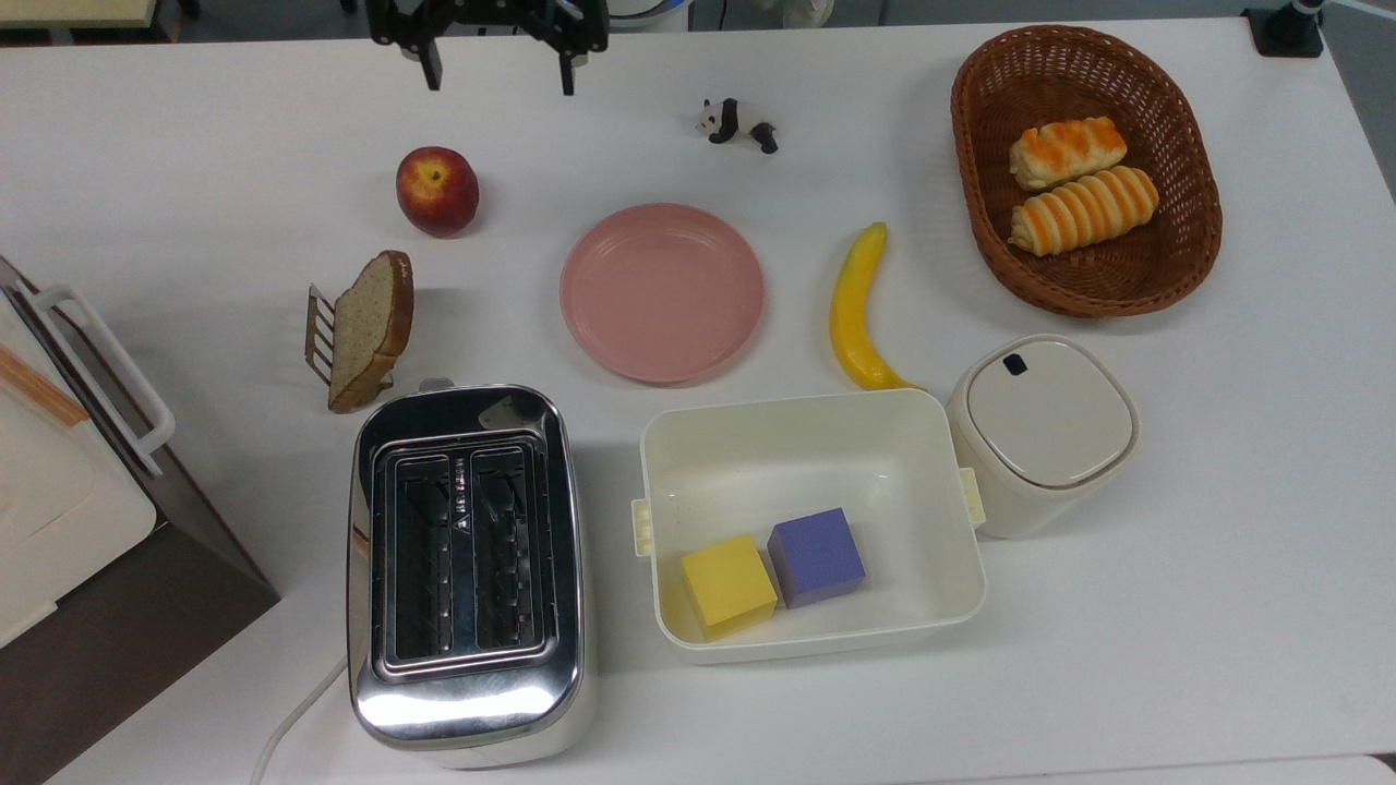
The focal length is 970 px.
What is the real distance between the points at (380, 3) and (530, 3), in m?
0.093
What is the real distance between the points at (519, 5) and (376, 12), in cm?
9.1
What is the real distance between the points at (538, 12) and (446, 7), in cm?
6.1
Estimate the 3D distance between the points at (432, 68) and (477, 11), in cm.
6.6
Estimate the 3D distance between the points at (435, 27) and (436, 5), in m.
0.016
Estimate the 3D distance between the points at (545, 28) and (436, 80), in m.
0.102
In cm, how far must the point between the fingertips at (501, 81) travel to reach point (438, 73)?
4.3
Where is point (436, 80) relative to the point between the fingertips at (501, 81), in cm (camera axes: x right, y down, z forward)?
-4.3, 0.2, -0.9
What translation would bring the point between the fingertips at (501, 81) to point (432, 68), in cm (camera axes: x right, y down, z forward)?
-4.2, -0.1, -2.4
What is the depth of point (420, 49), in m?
0.638
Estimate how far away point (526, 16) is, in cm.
60.5
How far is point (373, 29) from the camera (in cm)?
62.3
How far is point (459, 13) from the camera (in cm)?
60.0
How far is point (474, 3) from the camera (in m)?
0.603
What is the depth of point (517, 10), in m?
0.598
